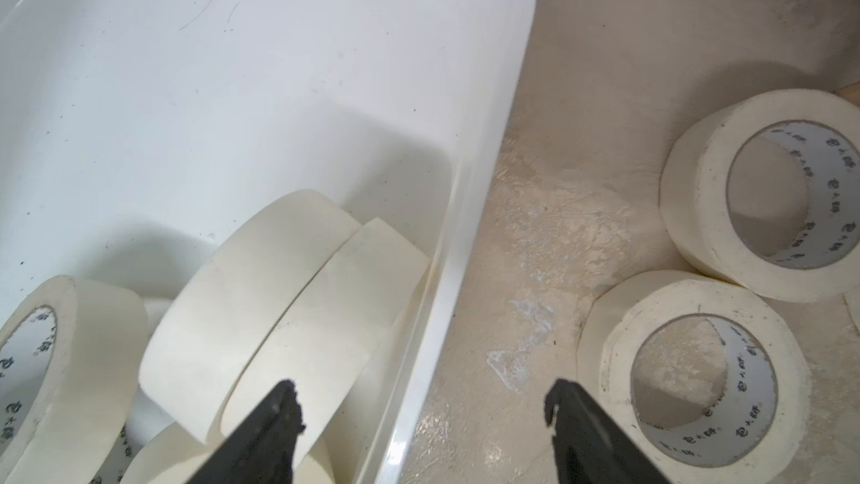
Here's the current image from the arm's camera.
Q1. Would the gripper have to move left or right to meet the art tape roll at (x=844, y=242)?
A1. right

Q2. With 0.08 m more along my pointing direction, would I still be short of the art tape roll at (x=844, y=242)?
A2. yes

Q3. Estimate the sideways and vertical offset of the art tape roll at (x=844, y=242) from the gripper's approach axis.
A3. 0.241 m right; 0.032 m down

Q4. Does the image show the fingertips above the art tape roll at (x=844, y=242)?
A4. no

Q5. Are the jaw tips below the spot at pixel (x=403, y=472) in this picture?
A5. no

